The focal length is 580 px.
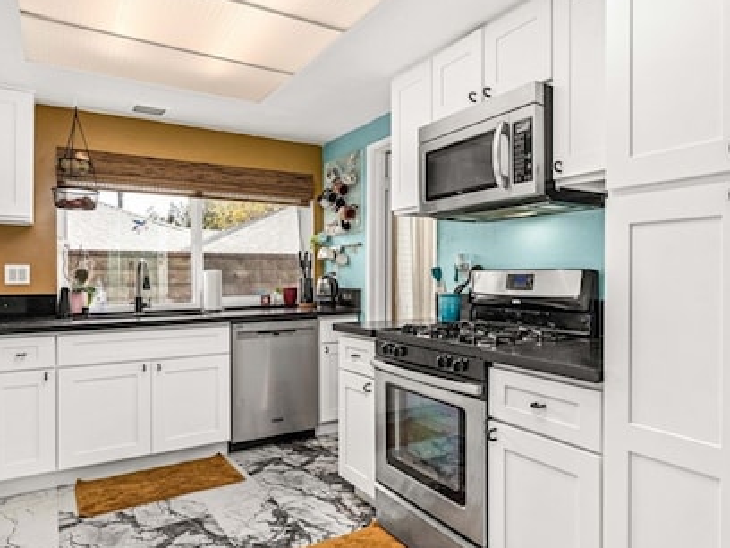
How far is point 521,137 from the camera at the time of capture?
7.75 feet

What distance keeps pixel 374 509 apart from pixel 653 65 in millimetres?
2404

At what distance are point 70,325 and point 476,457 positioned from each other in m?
2.60

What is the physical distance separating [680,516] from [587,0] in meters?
1.80

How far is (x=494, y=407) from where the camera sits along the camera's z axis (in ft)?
6.58

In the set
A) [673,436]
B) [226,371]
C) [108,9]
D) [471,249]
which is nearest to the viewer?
[673,436]

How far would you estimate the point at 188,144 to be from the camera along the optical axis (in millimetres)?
4621

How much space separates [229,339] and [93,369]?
83 cm

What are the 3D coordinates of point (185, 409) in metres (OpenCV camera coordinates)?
(-1.16, 0.89, 3.88)

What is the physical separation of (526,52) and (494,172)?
20.3 inches

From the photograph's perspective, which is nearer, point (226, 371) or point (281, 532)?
point (281, 532)

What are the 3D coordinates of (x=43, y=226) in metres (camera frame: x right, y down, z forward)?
(-2.12, -0.30, 4.16)

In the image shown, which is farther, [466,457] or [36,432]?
[36,432]

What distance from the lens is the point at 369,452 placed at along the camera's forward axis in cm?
296

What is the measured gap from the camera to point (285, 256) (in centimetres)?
510

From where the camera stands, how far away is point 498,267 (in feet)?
10.2

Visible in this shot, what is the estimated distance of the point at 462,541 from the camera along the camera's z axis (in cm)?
216

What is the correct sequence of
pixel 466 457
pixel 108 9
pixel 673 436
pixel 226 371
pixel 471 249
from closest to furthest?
pixel 673 436 → pixel 466 457 → pixel 108 9 → pixel 471 249 → pixel 226 371

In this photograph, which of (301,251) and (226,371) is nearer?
(226,371)

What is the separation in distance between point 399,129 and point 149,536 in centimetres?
244

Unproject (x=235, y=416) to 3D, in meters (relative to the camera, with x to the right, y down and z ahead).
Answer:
(-0.88, 0.98, 4.06)

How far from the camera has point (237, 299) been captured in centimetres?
487

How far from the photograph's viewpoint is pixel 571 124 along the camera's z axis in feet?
7.26
